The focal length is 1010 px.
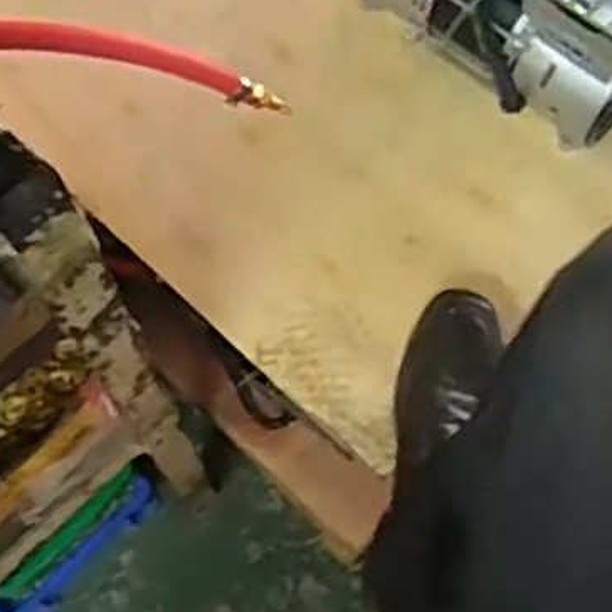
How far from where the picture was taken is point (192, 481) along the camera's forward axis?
100.6 centimetres

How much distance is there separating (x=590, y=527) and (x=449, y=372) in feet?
1.275

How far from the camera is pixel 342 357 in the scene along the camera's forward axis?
0.876 m

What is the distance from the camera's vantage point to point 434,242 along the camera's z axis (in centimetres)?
92.2

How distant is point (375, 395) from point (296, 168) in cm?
22.2

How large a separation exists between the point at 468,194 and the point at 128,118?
0.322m

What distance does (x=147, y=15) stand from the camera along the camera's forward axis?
103.0cm

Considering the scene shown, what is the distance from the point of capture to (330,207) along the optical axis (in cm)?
91.8

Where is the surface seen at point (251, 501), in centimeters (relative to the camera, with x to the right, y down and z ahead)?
(-6.0, 21.8, 115.1)

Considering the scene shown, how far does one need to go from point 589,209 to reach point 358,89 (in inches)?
9.55

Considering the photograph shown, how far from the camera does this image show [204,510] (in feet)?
3.774

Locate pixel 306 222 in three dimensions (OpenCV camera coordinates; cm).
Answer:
(0.1, -7.7, 91.0)

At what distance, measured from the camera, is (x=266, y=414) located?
3.348 feet

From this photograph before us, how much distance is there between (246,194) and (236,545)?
44.0cm

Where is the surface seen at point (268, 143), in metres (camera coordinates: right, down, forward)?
(-0.034, -0.151, 0.923)

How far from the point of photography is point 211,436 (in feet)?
3.737

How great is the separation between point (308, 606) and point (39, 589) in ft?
0.953

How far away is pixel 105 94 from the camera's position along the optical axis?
942 millimetres
